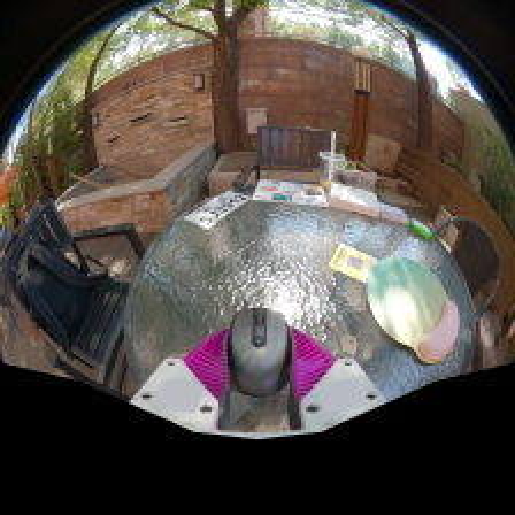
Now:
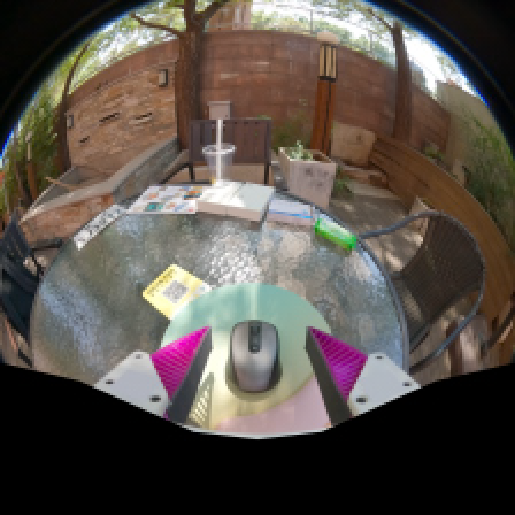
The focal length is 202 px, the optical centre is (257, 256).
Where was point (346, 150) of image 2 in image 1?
[374, 160]
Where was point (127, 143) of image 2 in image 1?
[161, 145]
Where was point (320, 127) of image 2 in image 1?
[358, 139]
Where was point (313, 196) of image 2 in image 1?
hidden
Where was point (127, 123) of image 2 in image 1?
[161, 124]
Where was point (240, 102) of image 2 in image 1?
[276, 110]
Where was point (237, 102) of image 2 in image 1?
[273, 110]
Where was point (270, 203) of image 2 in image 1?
[378, 204]
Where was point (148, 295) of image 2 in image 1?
[335, 266]
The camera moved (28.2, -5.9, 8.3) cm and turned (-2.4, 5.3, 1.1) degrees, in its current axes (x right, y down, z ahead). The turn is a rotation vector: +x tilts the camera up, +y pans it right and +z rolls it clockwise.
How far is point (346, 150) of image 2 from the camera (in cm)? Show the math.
Same point in image 1: (374, 160)
Lens distortion: too large to triangulate
Depth ≈ 286.0 cm
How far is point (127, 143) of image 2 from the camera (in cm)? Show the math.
Same point in image 1: (161, 145)
Lens distortion: too large to triangulate
Depth ≈ 240.0 cm
